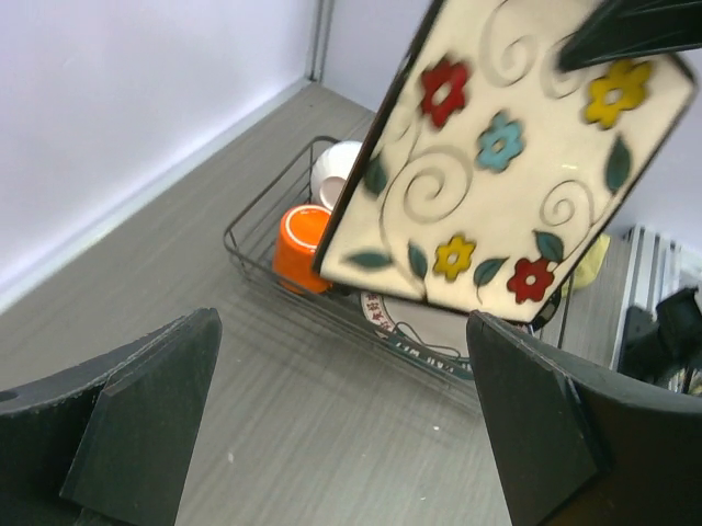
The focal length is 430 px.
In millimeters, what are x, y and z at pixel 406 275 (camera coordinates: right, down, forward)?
(36, 7, 285)

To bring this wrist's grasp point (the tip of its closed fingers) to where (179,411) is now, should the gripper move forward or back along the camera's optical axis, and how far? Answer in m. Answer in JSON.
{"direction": "back", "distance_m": 0.035}

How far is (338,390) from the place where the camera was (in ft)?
1.718

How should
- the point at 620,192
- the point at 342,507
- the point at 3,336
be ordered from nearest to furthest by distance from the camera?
the point at 620,192 < the point at 342,507 < the point at 3,336

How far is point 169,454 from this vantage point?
0.108m

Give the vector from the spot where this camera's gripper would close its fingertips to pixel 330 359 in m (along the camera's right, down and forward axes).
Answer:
(-0.024, 0.101, 0.396)

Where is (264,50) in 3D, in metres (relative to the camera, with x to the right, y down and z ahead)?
(-0.155, -0.381, 0.760)

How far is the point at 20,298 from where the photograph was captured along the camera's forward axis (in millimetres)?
517

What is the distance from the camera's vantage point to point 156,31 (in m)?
0.542

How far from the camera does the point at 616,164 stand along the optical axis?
300mm

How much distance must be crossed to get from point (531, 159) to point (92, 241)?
56.1cm

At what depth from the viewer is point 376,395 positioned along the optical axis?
0.529 meters

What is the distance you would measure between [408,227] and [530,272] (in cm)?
11.9

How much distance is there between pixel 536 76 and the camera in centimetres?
24.9

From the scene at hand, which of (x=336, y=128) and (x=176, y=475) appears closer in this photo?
(x=176, y=475)

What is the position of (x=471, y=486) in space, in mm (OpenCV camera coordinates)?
(135, 251, 486)

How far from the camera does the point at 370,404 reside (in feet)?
1.706

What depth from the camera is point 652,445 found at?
0.061 meters

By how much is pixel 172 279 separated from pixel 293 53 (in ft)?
1.751

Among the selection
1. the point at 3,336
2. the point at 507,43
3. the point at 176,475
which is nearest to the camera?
the point at 176,475

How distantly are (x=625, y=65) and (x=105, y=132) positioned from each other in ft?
1.871

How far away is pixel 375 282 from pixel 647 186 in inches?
28.64

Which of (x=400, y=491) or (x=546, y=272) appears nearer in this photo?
(x=546, y=272)

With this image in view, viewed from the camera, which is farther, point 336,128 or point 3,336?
point 336,128

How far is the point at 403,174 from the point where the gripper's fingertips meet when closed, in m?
0.126

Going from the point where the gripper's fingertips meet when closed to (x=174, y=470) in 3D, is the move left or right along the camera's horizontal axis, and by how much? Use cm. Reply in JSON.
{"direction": "left", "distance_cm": 4.3}
